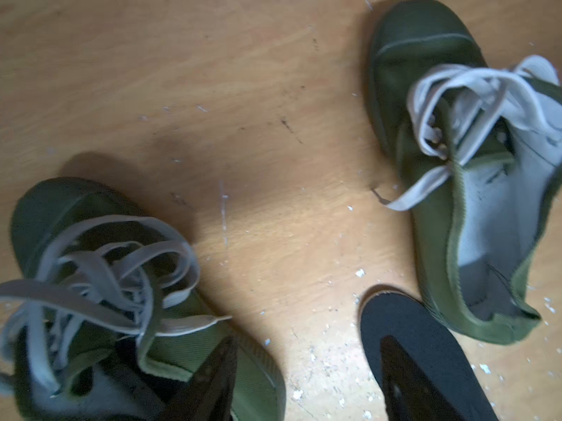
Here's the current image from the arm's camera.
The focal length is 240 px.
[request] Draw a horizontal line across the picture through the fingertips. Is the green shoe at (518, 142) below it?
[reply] No
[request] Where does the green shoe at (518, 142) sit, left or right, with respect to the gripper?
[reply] Right
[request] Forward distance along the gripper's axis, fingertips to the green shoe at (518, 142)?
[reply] 0.10 meters
